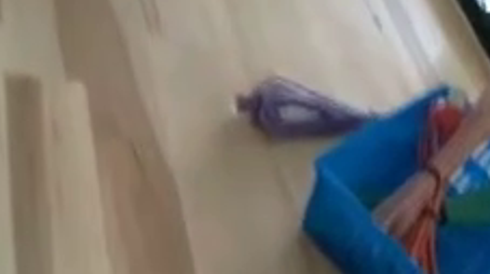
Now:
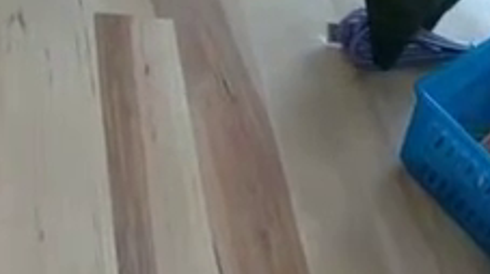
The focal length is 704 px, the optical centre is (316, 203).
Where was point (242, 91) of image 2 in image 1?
[151, 157]
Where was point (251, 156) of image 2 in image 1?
[157, 222]
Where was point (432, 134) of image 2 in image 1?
[331, 207]
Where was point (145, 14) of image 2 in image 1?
[57, 76]
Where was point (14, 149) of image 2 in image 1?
out of view
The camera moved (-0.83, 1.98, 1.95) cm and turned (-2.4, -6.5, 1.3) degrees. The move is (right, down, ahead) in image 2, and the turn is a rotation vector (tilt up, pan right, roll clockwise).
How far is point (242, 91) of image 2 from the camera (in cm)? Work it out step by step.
Same point in image 1: (151, 157)
Lens distortion: small
With the camera's turn undone = (151, 157) rotated by (2.4, 6.5, -1.3) degrees = (232, 131)
Shift in y = 131 - 91 = 40 px
Pixels from centre = 131 - 203 = -72 px
Depth = (focal length · move down - pixels from centre · move ahead) / shift = (704 · 1.98 - (-72) · 1.95) / 40 = (1393.92 - (-140.4)) / 40 = 1534.32 / 40 = 38.4 cm
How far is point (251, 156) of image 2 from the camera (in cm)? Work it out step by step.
Same point in image 1: (157, 222)
Lens distortion: small
With the camera's turn undone = (157, 222) rotated by (2.4, 6.5, -1.3) degrees = (239, 195)
Shift in y = 195 - 156 = 39 px
Pixels from centre = 195 - 203 = -8 px
Depth = (focal length · move down - pixels from centre · move ahead) / shift = (704 · 1.98 - (-8) · 1.95) / 39 = (1393.92 - (-15.6)) / 39 = 1409.52 / 39 = 36.1 cm
